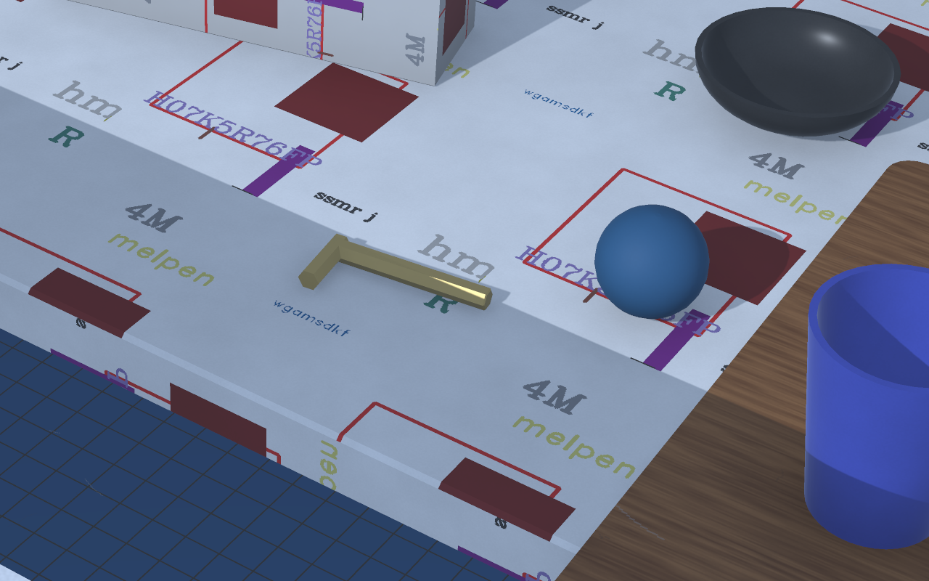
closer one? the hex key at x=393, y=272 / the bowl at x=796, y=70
hex key

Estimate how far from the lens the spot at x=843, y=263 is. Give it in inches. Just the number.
38.2

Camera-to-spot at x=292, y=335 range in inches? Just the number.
35.9

